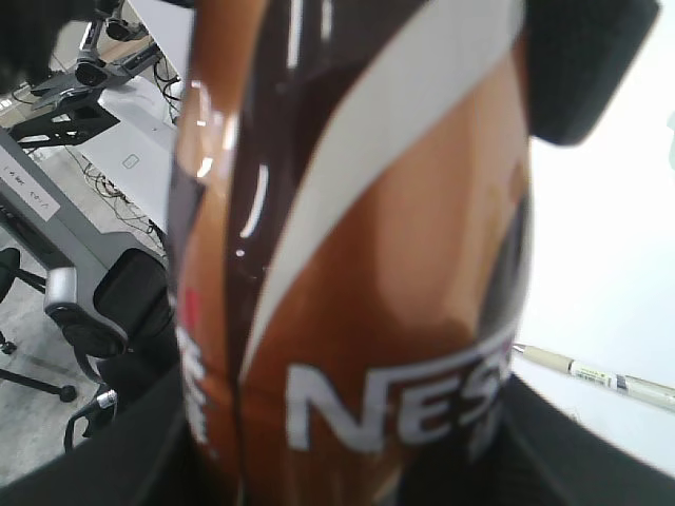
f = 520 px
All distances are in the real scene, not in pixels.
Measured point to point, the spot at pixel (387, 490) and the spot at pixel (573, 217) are 20 in apart.
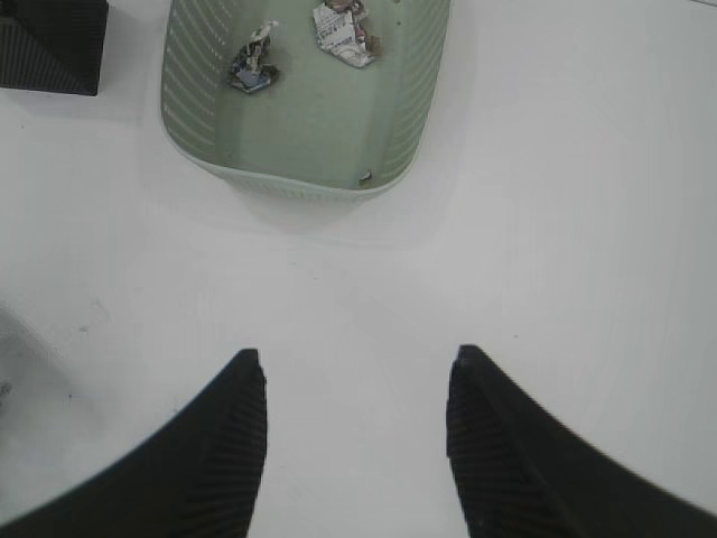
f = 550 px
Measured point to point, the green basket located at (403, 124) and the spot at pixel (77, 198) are 9 in apart.
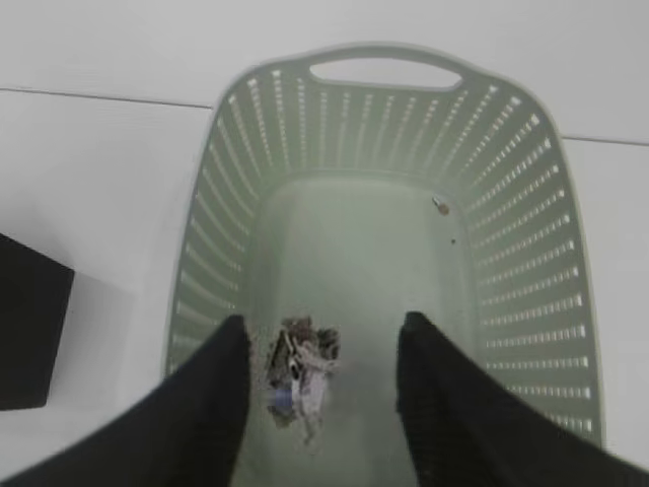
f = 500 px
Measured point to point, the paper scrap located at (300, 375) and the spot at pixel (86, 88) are 9 in apart.
